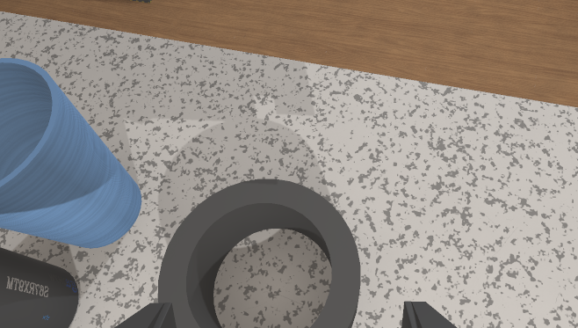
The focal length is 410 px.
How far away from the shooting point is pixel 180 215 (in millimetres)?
287

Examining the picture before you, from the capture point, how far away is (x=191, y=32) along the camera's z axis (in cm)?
142.7

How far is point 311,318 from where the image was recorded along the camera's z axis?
9.68 inches

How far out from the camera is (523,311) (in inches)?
9.07

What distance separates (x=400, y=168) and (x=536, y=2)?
4.493 feet

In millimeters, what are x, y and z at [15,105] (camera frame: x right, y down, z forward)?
(-152, -33, 239)

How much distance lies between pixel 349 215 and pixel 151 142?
0.523ft

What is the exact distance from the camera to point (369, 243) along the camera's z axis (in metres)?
0.26

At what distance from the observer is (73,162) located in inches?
8.29

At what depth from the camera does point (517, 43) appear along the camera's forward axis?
123.2 centimetres

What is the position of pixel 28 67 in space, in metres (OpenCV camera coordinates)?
(-0.128, -0.048, 0.211)

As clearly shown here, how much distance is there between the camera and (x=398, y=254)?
255mm
